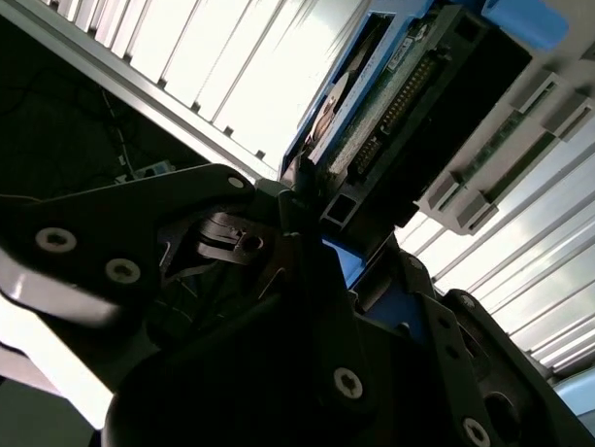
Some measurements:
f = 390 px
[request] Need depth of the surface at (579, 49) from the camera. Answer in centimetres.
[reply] Approximately 30.4 cm
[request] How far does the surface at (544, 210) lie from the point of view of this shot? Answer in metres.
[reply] Approximately 0.378 m
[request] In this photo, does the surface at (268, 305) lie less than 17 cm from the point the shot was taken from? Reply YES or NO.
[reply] YES
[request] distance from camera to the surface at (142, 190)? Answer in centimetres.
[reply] Approximately 9.2 cm
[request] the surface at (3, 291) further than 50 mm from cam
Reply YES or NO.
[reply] YES
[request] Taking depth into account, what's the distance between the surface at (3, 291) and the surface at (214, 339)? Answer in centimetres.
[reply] Approximately 4.0 cm
